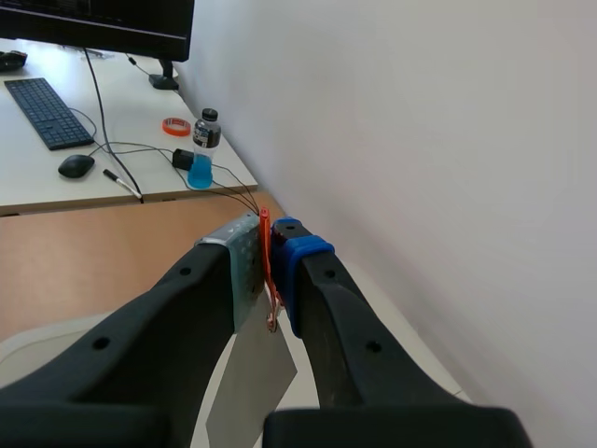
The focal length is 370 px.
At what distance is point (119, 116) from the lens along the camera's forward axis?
3.930 feet

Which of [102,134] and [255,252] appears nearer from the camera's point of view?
[255,252]

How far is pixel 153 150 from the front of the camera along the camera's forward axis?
1103mm

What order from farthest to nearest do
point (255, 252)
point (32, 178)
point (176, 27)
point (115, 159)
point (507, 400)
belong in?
point (176, 27)
point (115, 159)
point (32, 178)
point (507, 400)
point (255, 252)

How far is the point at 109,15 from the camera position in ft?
3.59

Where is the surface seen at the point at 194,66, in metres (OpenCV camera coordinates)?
(-0.446, -0.631, 1.476)

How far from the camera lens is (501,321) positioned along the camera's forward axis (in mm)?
598

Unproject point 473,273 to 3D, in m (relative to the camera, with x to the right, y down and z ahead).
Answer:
(0.292, 0.090, 0.627)

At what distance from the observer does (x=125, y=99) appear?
51.08 inches

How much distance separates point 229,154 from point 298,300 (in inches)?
46.14

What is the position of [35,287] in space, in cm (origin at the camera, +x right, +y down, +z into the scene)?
(-51.5, 12.7, 69.2)

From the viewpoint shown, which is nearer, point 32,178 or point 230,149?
point 32,178

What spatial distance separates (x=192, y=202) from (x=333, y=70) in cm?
50.1

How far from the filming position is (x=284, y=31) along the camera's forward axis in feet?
3.15

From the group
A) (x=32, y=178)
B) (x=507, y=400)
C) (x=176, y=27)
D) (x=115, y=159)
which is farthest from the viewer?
(x=176, y=27)

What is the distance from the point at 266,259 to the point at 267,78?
1.03 metres

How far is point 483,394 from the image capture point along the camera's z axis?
2.109 ft

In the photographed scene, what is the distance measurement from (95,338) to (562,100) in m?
0.60

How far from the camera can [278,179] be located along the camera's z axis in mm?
1088

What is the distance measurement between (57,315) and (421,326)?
69.7 centimetres

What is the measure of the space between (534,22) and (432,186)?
0.28 m

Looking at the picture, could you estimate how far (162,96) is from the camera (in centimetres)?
140.0
